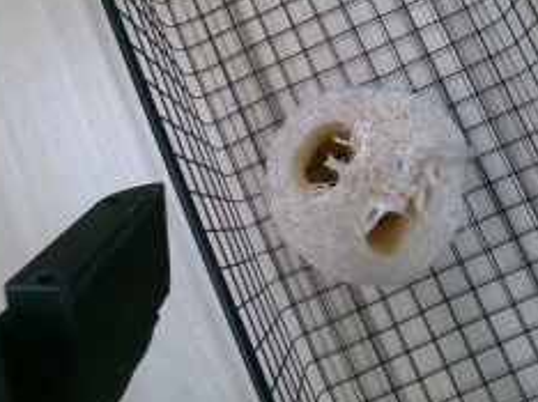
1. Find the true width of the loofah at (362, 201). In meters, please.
0.06
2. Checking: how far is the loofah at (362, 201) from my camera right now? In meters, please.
0.15
